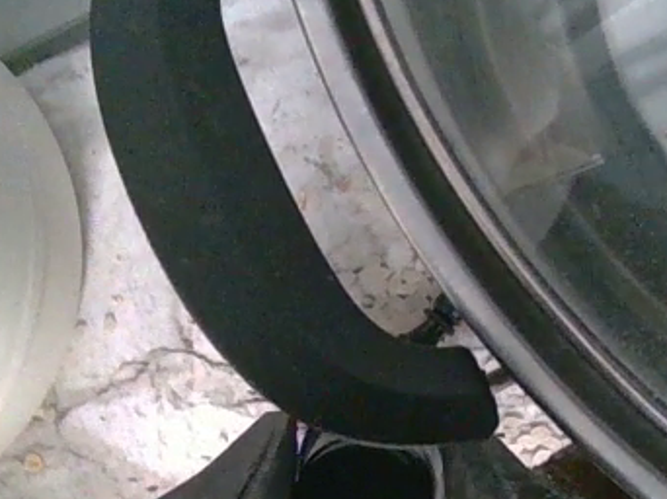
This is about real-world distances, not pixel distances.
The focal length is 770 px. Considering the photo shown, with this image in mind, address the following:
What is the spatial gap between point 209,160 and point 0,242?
0.077 meters

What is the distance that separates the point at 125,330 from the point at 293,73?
0.075 m

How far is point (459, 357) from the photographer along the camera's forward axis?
0.098m

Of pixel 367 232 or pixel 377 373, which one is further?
pixel 367 232

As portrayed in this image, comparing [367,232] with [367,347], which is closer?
[367,347]

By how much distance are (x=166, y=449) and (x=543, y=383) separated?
12.2 centimetres

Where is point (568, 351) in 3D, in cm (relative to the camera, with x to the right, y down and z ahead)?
(2.9, 1.3, 9.2)

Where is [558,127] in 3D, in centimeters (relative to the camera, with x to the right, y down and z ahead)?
(4.4, -2.3, 14.9)

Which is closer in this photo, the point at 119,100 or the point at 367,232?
the point at 119,100

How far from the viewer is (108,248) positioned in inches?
7.73

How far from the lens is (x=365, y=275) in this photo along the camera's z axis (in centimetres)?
18.1

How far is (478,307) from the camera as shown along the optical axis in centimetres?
9.4

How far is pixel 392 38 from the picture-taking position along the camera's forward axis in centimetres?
10.6

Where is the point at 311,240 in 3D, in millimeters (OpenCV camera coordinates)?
(-3, -1, 100)

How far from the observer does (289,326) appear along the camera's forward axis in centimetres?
9.3

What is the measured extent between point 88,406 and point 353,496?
0.090 m

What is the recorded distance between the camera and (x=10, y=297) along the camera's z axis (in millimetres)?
160

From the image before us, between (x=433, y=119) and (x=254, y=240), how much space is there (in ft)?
0.095

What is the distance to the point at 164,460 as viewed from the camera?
0.187 meters

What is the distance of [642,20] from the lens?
15.7cm

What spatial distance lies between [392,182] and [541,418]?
92 mm

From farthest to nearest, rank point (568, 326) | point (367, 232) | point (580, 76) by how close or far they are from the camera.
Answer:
point (367, 232), point (580, 76), point (568, 326)

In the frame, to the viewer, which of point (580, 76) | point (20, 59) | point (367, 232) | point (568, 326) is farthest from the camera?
point (20, 59)
